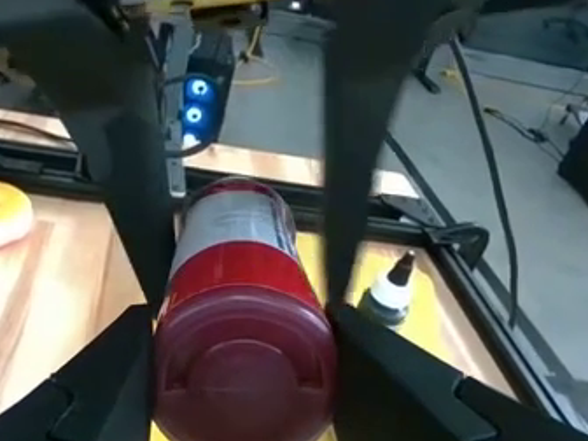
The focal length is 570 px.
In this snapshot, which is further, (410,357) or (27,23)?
(27,23)

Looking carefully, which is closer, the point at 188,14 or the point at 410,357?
the point at 410,357

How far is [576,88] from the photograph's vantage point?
5154 mm

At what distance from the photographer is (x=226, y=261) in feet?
0.339

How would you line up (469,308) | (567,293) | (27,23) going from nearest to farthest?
(27,23), (469,308), (567,293)

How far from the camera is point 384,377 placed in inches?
3.12

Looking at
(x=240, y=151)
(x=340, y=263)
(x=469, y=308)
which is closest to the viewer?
(x=340, y=263)

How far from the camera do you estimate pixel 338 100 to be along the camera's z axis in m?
0.124

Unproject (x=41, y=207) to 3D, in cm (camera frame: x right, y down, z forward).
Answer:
(-25.1, -1.4, 53.5)

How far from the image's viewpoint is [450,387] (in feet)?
0.246

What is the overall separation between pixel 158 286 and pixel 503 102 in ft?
16.128

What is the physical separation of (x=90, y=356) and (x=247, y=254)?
0.038m

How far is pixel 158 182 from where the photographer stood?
0.440 ft

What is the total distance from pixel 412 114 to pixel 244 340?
403.8 cm

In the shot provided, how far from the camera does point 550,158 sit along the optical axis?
3933 millimetres

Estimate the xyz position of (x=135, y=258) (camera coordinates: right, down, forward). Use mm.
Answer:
(-37, 9, 129)

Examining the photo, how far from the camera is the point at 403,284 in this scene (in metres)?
0.418

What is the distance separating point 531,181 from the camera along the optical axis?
350.8cm

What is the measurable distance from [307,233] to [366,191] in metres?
0.479

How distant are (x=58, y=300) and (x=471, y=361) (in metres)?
0.361

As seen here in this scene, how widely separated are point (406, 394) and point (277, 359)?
0.081ft

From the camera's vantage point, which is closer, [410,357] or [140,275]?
[410,357]

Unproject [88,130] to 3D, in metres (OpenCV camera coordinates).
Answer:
(-0.046, -0.020, 0.123)
